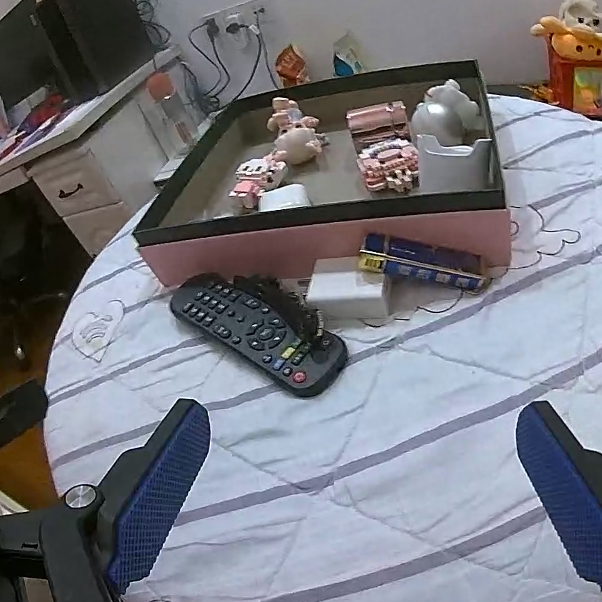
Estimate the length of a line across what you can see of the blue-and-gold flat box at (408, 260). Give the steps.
Physical span ≈ 7.9 cm
Edges: (360, 251), (484, 274)
Span in pixels = √((484 − 360)² + (274 − 251)²) = 126 px
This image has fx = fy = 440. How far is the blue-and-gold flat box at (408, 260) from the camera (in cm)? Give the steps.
Depth = focal length × physical span / span in pixels = 440 × 7.9 / 126 = 27.6 cm
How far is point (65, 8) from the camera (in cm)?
81.3
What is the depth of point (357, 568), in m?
0.175
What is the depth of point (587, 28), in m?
0.758
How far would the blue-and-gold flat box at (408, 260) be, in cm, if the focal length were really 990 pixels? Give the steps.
Depth = focal length × physical span / span in pixels = 990 × 7.9 / 126 = 62.1 cm
